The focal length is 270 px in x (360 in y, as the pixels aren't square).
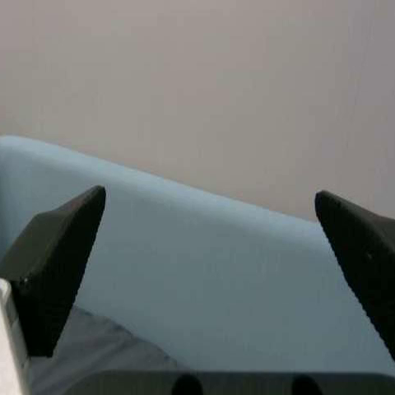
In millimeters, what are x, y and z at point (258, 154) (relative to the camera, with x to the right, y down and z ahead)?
(106, -55, 470)

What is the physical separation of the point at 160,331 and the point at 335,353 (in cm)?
25.1

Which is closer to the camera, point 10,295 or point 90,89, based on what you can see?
point 10,295

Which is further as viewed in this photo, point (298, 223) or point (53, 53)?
point (53, 53)

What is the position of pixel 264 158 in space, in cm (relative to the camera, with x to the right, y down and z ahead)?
(11.5, -5.1, 46.9)

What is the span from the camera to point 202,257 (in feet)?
1.310

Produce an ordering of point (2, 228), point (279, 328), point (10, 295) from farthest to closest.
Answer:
1. point (2, 228)
2. point (279, 328)
3. point (10, 295)

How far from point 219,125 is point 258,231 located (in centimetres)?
17.7

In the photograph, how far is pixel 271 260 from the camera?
1.208 ft

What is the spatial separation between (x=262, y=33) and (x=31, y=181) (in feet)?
1.565

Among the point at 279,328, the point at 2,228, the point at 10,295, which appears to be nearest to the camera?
the point at 10,295

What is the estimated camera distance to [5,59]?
0.612m

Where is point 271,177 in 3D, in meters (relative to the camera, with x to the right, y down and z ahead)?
(0.129, -0.026, 0.469)

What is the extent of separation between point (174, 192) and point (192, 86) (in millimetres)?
164

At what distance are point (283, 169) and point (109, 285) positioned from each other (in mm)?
334

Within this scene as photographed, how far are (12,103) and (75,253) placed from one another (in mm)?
688

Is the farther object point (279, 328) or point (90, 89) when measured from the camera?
point (90, 89)

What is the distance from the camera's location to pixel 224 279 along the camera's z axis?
0.389 metres

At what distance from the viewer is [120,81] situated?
535mm

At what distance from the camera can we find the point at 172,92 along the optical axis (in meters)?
0.503

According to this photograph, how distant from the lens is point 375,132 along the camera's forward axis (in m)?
0.419

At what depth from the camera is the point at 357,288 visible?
100 mm

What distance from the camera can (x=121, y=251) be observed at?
44.3 cm
